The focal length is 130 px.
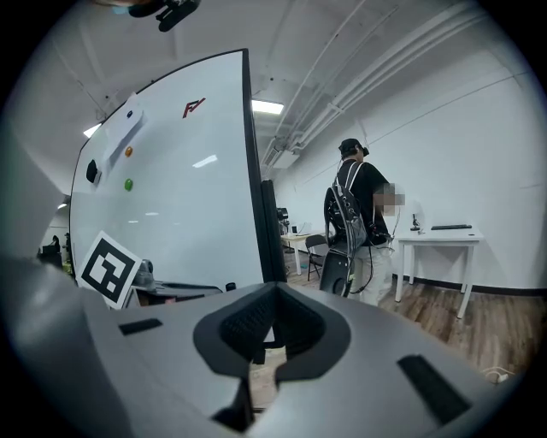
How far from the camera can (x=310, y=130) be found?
89.77 inches

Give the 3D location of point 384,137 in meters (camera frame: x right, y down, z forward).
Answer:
(1.722, -1.289, 1.486)

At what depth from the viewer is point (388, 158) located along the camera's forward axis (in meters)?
1.520

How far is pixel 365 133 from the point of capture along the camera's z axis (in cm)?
177.2

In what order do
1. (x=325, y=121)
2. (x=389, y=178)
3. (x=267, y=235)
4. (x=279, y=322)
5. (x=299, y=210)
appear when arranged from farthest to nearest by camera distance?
(x=299, y=210) > (x=325, y=121) > (x=389, y=178) > (x=267, y=235) > (x=279, y=322)

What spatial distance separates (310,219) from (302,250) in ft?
2.838

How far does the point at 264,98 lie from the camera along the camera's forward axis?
2.175 m

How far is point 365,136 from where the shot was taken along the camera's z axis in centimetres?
178.9

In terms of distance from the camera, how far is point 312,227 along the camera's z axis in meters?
3.410

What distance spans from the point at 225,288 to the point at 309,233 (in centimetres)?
297.4

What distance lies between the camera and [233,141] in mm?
232

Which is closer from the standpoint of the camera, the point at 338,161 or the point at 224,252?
the point at 224,252

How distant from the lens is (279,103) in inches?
63.91

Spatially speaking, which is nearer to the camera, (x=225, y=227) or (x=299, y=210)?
(x=225, y=227)

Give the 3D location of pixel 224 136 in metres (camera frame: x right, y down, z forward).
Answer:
(-0.107, -0.171, 0.233)

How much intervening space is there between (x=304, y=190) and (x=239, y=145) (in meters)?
3.585

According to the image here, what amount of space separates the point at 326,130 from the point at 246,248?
340.7 cm
